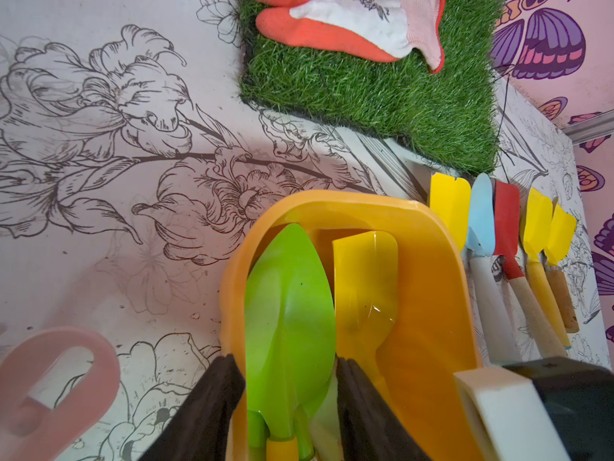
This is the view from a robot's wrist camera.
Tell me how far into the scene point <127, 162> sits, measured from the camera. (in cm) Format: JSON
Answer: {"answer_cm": 13.9}
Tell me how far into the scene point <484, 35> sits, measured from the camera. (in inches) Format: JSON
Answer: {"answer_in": 13.3}
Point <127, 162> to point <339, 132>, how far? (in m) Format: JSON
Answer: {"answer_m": 0.164}
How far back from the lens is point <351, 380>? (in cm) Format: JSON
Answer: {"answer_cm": 8.3}
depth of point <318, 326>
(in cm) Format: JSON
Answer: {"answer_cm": 13.0}
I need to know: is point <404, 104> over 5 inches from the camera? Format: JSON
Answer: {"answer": true}
